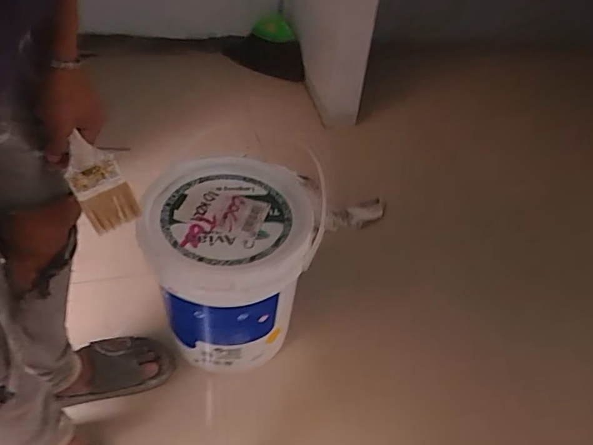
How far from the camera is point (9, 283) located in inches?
26.66

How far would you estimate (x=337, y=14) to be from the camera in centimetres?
159.4

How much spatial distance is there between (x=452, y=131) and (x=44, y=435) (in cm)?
124.1

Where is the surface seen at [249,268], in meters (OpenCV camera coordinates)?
(-0.076, 0.075, 0.775)

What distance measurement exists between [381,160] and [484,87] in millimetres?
371

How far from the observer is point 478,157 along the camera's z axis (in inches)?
49.84

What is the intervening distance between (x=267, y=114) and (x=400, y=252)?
2.758 ft

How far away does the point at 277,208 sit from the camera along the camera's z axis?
34.97 inches

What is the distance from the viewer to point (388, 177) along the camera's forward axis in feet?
4.862

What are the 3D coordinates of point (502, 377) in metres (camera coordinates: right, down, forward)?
(0.156, 0.118, 0.361)

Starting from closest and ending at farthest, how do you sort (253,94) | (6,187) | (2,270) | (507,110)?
(6,187)
(2,270)
(507,110)
(253,94)

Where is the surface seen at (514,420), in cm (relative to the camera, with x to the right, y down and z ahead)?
(16.3, 14.8, 35.6)

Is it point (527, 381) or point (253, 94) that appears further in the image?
point (253, 94)

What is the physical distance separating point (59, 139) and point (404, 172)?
1084 mm

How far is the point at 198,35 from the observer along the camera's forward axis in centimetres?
201.5

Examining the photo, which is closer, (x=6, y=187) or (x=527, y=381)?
(x=527, y=381)

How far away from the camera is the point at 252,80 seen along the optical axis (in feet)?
6.282

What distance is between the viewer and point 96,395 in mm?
906

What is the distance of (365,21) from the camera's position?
1528mm

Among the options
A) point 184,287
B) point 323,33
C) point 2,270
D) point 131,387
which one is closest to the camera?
point 2,270

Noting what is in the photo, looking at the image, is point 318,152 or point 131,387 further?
point 318,152

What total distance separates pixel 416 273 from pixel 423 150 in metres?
0.433

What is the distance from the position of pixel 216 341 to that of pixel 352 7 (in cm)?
116.1
